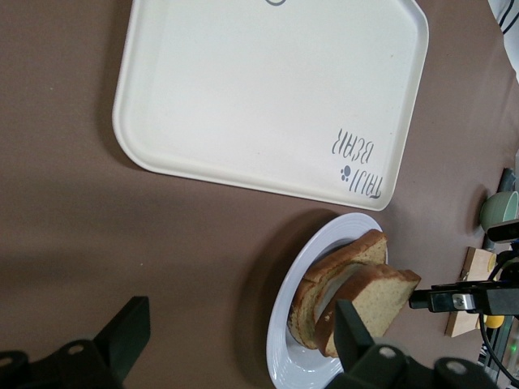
What distance along the pointing axis separates the jaws from the slice seen at column 366, row 250, in inches? Just the number.
7.5
Along the gripper's axis, how far is the plate seen at column 296, row 366 ahead of the jaws, in inches? Just the number.
6.3
Give me the in-plane correction for aiming the gripper at the plate seen at column 296, row 366. Use inches. Just the number. Count right and down as positive.
1.8, 5.3
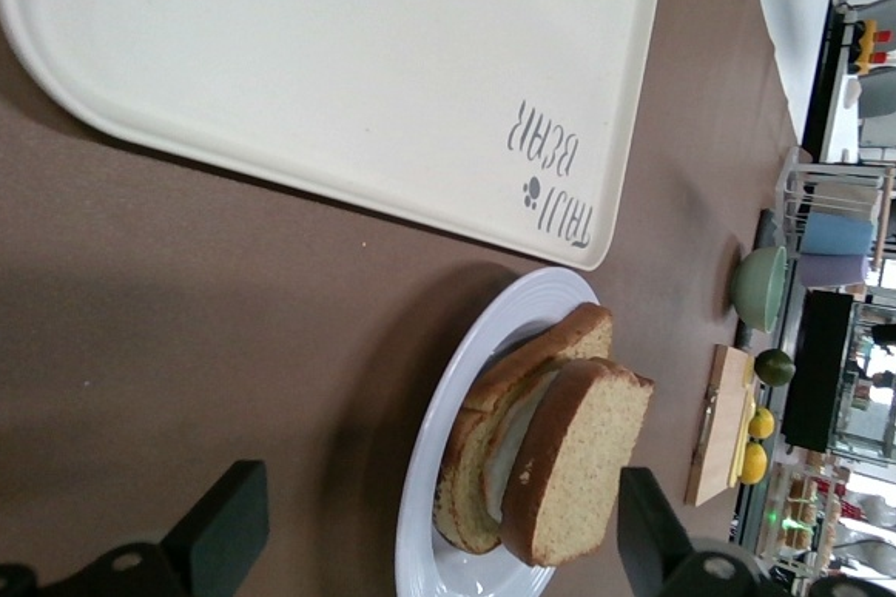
What distance along the pointing axis separates the jaws from the slice seen at column 560, row 497, in inches? Just the number.
4.7
Along the gripper's axis, how far is the plate seen at column 454, row 591 ahead of the jaws, in inches? Just the number.
5.2
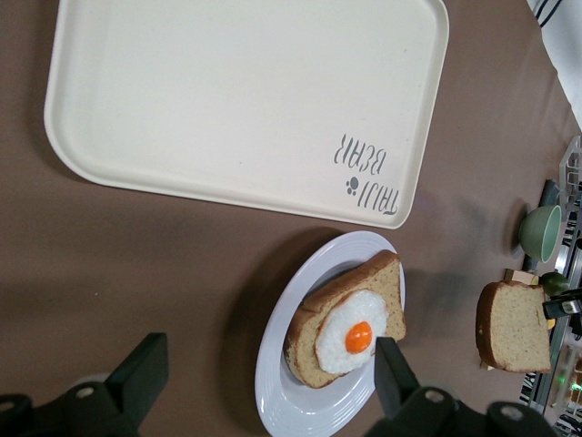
What distance along the pointing axis separates the jaws from the plate seen at column 294, row 409, in inches? Just the number.
6.0
Along the gripper's axis, how far is the egg slice ahead of the jaws, in inches? Just the number.
6.8
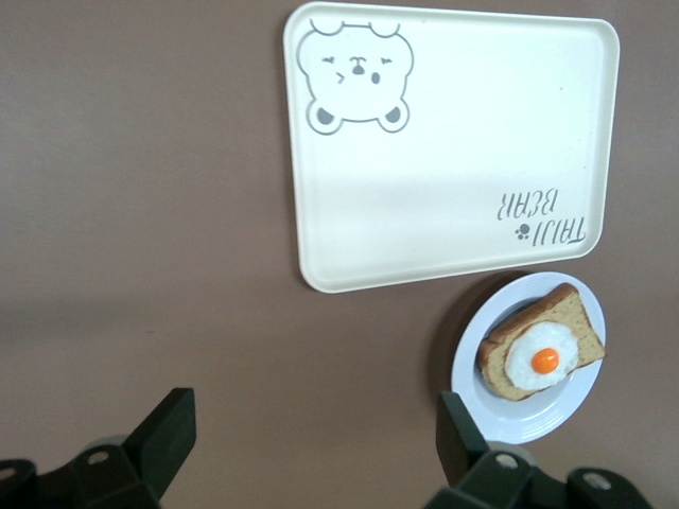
What distance along the pointing axis separates the jaws from the egg slice, in inches? Just the number.
11.8
Along the gripper's axis, how far is the plate seen at column 451, row 132 ahead of the jaws, in inches? Just the number.
11.0
